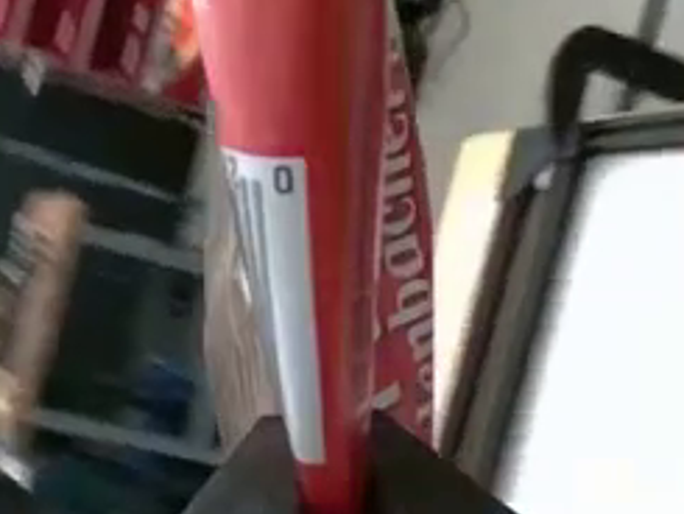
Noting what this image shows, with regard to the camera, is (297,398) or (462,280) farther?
(462,280)

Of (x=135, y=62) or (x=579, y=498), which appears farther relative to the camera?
(x=135, y=62)

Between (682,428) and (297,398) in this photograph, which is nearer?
(297,398)

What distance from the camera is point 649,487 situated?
0.548m

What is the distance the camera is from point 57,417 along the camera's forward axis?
264.7 centimetres

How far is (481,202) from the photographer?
781 millimetres

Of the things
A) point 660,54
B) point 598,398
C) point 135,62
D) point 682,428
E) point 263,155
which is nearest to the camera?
point 263,155

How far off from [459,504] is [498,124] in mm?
2397

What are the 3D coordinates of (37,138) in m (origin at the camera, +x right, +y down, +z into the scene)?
(-1.441, -0.561, 4.142)

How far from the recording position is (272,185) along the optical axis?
7.8 cm

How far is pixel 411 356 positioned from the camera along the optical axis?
0.113 m

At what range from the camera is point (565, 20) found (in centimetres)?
225.2

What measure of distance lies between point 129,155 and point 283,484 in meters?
4.347

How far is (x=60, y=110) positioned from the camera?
4167 millimetres

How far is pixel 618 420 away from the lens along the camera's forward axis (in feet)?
1.920

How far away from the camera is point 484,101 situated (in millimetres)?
2492

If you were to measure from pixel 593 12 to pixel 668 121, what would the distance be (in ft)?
5.430

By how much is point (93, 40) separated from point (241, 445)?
13.903 feet

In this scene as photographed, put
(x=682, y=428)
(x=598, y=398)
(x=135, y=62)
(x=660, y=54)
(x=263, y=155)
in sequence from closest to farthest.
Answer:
(x=263, y=155) → (x=682, y=428) → (x=598, y=398) → (x=660, y=54) → (x=135, y=62)

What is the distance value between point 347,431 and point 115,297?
3303 millimetres

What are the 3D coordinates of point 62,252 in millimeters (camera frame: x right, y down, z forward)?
(-820, -13, 2569)

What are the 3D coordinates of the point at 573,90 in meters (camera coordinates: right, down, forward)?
(0.161, -0.117, 0.674)
